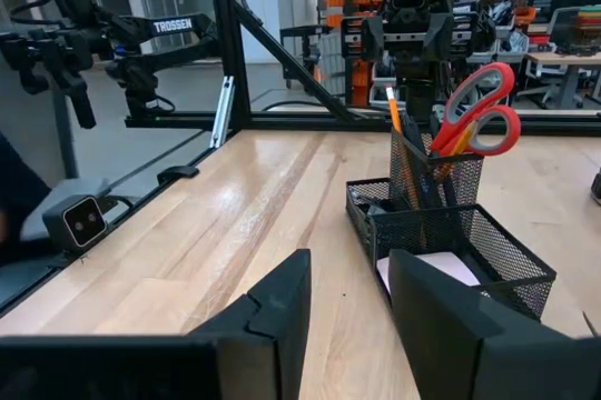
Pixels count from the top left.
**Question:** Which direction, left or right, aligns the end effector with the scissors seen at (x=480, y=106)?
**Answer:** Right

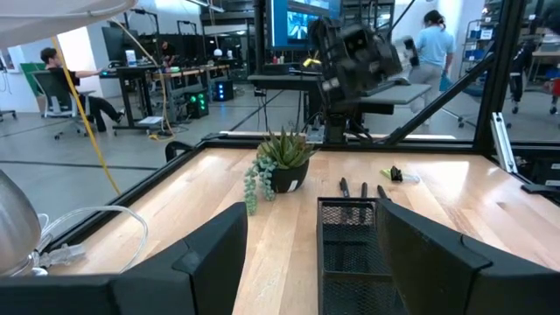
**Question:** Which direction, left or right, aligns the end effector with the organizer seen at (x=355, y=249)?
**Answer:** Right

